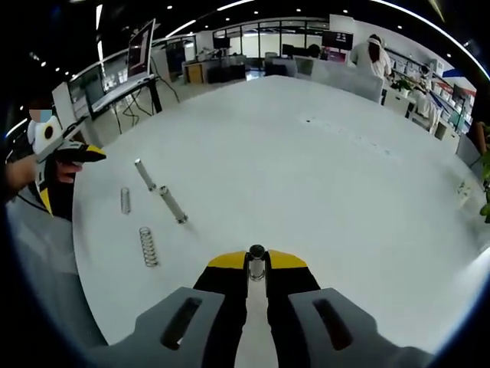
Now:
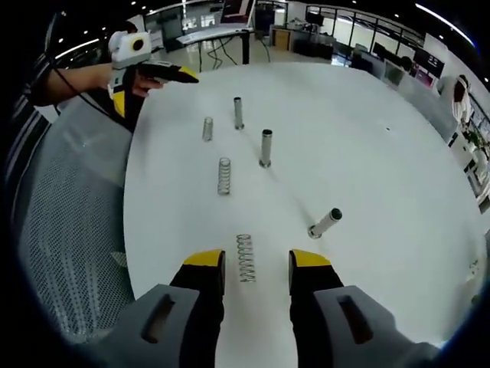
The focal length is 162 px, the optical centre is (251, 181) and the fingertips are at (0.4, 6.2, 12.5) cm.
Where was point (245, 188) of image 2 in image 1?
[169, 253]
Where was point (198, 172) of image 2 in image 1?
[127, 248]
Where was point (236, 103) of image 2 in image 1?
[139, 167]
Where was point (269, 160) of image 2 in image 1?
[184, 214]
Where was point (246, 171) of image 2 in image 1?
[166, 233]
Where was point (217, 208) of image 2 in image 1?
[151, 280]
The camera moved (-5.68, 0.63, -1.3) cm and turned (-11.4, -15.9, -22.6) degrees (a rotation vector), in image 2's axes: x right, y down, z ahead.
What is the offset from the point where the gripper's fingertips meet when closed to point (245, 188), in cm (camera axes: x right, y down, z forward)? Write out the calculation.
In image 1: (169, 253)
Lens distortion: too large to triangulate
Depth by eye: about 20.2 cm
Right of the camera = (x - centre x) * depth / focal length = (245 - 251) * 20.2 / 162 = -0.7 cm
Down from the camera = (y - centre y) * depth / focal length = (188 - 181) * 20.2 / 162 = 0.9 cm
From the fingertips = (right, down, depth) - fingertips = (-0.7, 0.9, 20.2) - (0.4, 6.2, 12.5) = (-1.1, -5.3, 7.7) cm
Between the fingers? no
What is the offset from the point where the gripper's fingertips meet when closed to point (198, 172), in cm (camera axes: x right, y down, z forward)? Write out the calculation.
In image 1: (127, 248)
Lens distortion: too large to triangulate
Depth by eye: about 21.8 cm
Right of the camera: about -7.4 cm
Down from the camera: about -1.2 cm
From the fingertips = (right, down, depth) - fingertips = (-7.4, -1.2, 21.8) - (0.4, 6.2, 12.5) = (-7.8, -7.4, 9.3) cm
Between the fingers? no
